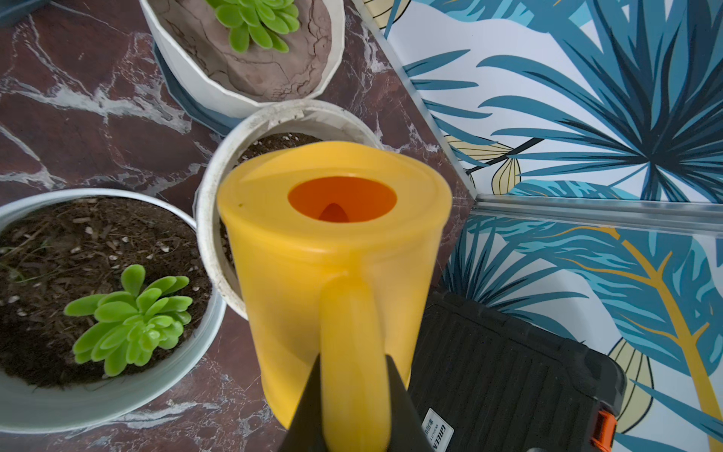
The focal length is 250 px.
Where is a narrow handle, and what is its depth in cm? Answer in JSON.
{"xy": [355, 382], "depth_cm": 5.7}
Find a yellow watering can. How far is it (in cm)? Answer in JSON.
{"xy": [340, 302], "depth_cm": 6.9}
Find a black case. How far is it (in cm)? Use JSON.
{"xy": [520, 388], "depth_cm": 32.1}
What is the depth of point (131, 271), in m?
0.16
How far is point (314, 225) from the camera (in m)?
0.08
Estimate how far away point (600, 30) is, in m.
0.28
